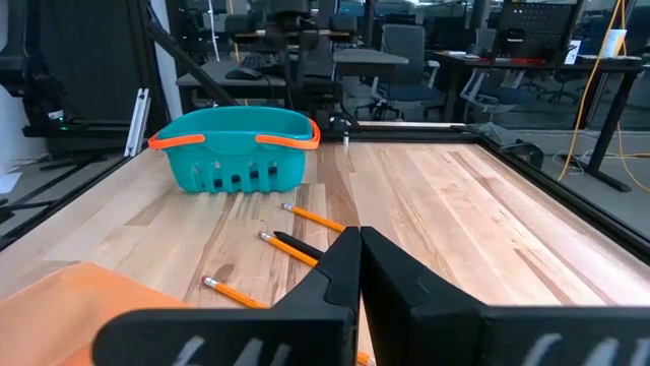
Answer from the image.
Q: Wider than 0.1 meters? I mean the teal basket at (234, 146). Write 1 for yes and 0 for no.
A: 1
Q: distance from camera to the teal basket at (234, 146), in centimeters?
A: 44.6
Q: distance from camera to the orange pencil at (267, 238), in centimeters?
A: 39.7
